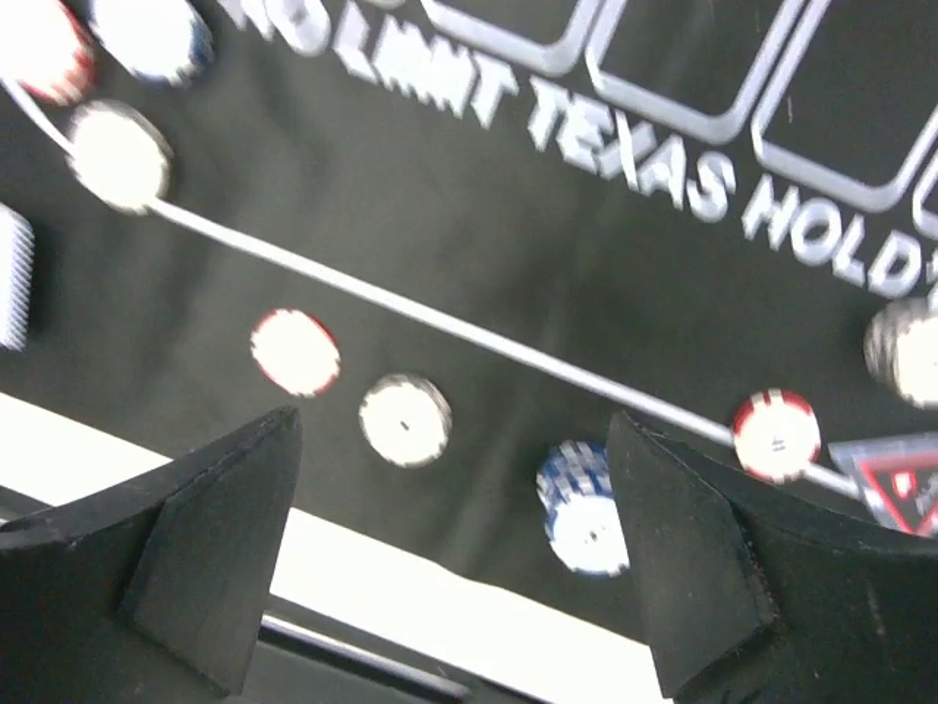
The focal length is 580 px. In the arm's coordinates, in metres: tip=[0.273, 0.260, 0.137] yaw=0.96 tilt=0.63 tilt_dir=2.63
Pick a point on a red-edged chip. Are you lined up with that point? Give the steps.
Red-edged chip: at (50, 55)
Spot straight below the gripper: (479, 320)
Gap right in the image ≈ -0.194 m
Gap up in the image ≈ 0.120 m
Image right, in the arm's axes = (cos(yaw), sin(yaw)) = (cos(0.96), sin(0.96)) = (0.574, 0.819)
Image up, in the arm's axes = (-sin(yaw), cos(yaw)) = (-0.819, 0.574)
Move = gap right * image right + gap up * image up = -0.194 * (0.574, 0.819) + 0.120 * (-0.819, 0.574) = (-0.210, -0.090) m
Target = tip + move = (0.273, 0.260) + (-0.210, -0.090) = (0.063, 0.170) m
Length of the move = sqrt((-0.210)^2 + (-0.090)^2) = 0.228 m
Lined up (within 0.02 m)? 0.228 >= 0.02, so no
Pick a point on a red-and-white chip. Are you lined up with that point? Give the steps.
Red-and-white chip: at (777, 431)
Spot straight below the gripper: (479, 320)
Gap right in the image ≈ 0.146 m
Gap up in the image ≈ -0.052 m
Image right, in the arm's axes = (cos(yaw), sin(yaw)) = (cos(0.96), sin(0.96)) = (0.574, 0.819)
Image up, in the arm's axes = (-sin(yaw), cos(yaw)) = (-0.819, 0.574)
Move = gap right * image right + gap up * image up = 0.146 * (0.574, 0.819) + (-0.052) * (-0.819, 0.574) = (0.126, 0.090) m
Target = tip + move = (0.273, 0.260) + (0.126, 0.090) = (0.399, 0.350) m
Length of the move = sqrt(0.126^2 + 0.090^2) = 0.155 m
Lined up (within 0.02 m)? 0.155 >= 0.02, so no
